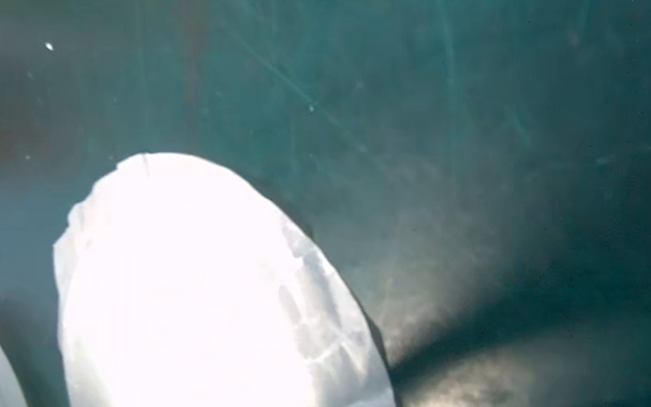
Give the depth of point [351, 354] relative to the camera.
Looks like 0.096 metres.

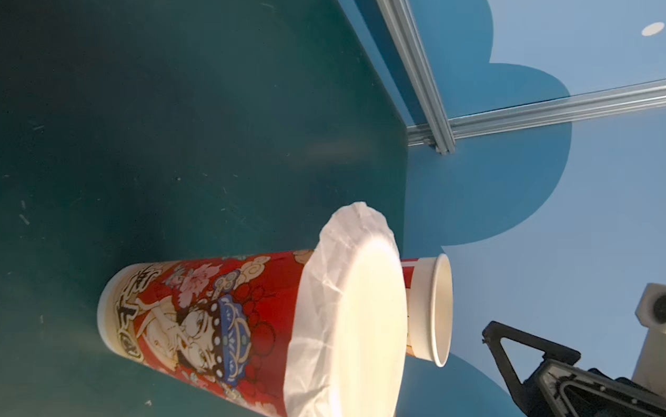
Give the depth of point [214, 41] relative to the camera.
Looks like 0.298 metres.

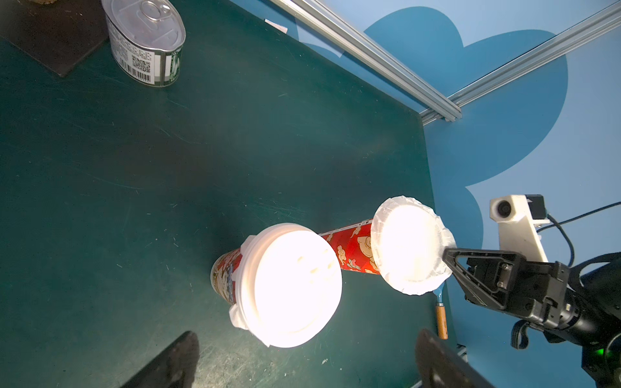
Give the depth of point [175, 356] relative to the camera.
Looks like 0.077 metres.

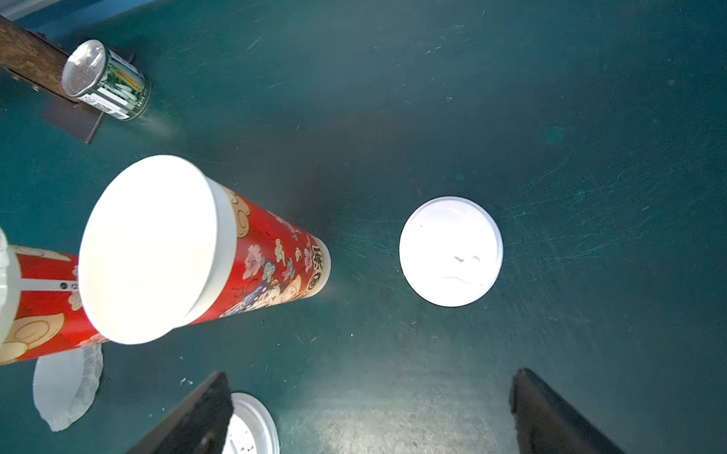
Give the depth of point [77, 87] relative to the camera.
Looks like 0.378 metres.

